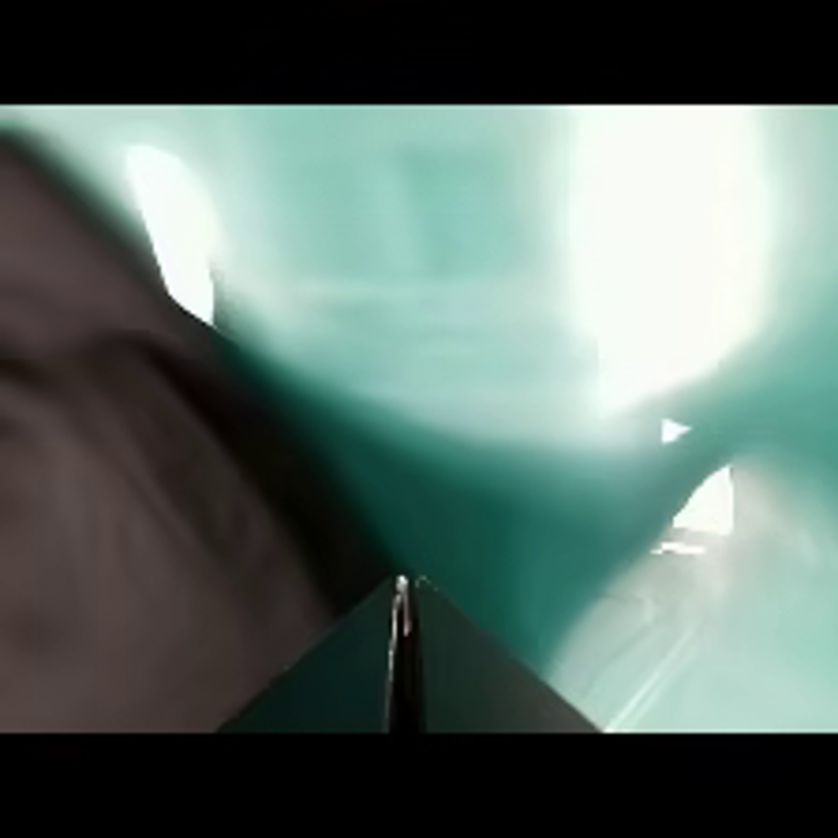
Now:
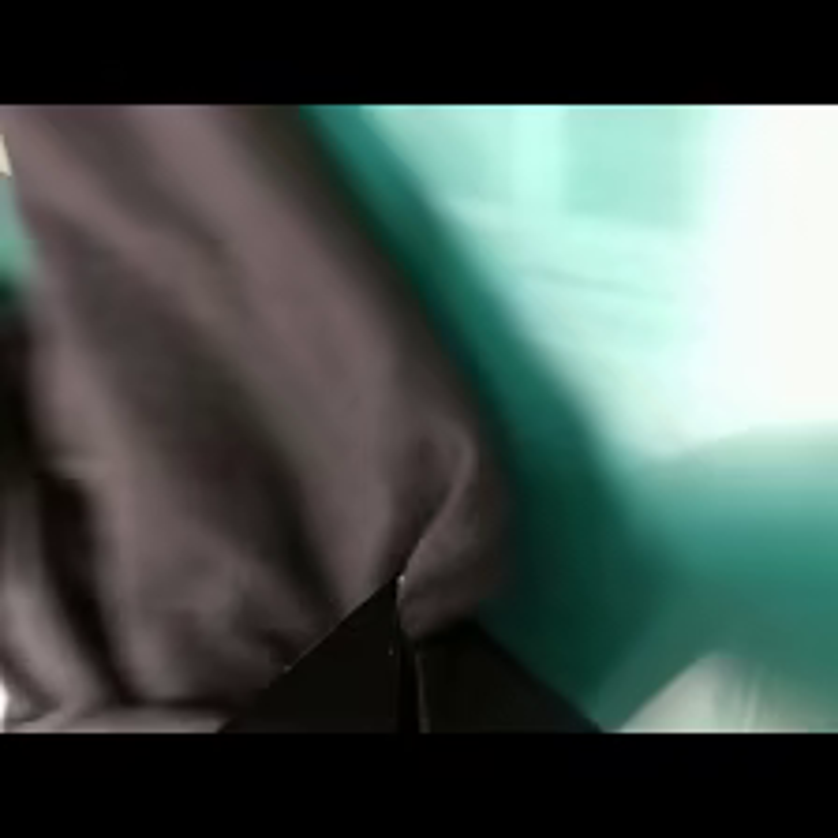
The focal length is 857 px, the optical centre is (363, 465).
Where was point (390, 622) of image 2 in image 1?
on the gripper
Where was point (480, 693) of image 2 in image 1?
on the gripper
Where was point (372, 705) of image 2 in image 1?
on the gripper
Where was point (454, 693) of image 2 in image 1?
on the gripper
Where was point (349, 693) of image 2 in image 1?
on the gripper
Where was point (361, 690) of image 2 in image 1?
on the gripper
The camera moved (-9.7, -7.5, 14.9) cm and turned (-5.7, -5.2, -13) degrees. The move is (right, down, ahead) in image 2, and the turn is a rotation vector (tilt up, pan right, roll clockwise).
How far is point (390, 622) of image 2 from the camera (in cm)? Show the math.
Same point in image 1: it moves with the camera, so can't triangulate
Estimated depth: about 14.2 cm
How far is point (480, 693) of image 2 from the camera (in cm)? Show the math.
Same point in image 1: it moves with the camera, so can't triangulate
Estimated depth: about 11.4 cm
